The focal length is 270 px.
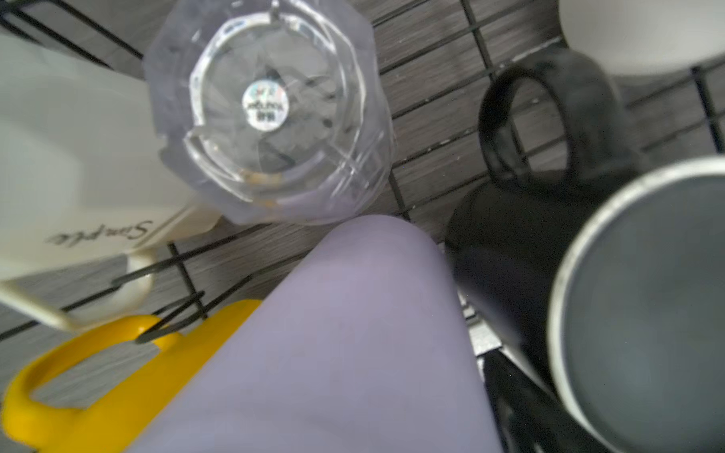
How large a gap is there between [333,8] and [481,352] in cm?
20.2

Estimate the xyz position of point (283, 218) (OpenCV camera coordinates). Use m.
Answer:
(-0.024, -0.002, 0.081)

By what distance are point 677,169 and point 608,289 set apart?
31 millimetres

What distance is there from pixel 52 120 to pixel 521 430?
149 mm

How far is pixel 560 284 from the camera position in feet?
0.222

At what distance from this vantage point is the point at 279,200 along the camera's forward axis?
0.257 ft

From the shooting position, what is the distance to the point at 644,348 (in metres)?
0.068

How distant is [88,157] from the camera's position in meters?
0.082

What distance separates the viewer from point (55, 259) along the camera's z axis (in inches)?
3.48

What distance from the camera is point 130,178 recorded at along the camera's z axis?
9.5cm

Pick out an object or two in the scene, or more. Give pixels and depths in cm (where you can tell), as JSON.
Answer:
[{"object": "clear glass", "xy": [270, 106]}, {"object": "lettered white mug", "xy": [54, 152], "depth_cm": 7.5}]

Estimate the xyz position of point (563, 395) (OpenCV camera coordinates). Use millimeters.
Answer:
(52, 41, 71)

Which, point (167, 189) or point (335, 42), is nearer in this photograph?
point (335, 42)

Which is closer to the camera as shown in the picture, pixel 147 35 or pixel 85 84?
pixel 85 84

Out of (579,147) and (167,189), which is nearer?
(579,147)

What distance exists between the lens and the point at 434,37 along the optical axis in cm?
17.0

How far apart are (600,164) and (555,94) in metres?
0.023

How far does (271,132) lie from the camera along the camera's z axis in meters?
0.075
